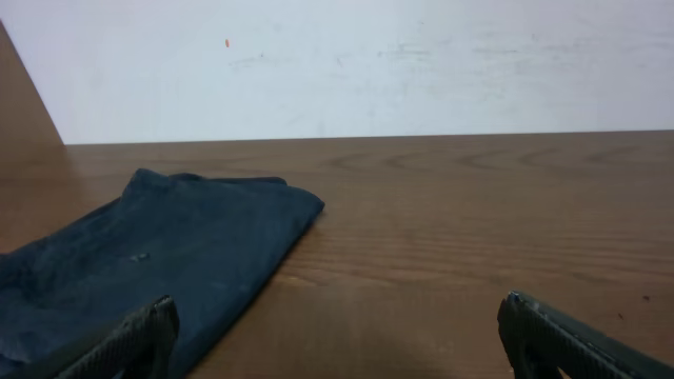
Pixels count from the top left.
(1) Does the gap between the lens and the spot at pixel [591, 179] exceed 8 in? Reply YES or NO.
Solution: YES
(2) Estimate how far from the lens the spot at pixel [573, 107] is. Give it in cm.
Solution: 57.6 cm
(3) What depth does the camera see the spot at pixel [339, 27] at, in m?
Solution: 0.527 m
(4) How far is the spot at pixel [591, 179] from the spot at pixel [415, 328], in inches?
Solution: 14.2 in
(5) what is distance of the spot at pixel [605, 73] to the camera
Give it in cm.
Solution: 54.6 cm
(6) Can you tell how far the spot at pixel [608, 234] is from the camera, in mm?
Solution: 363 mm
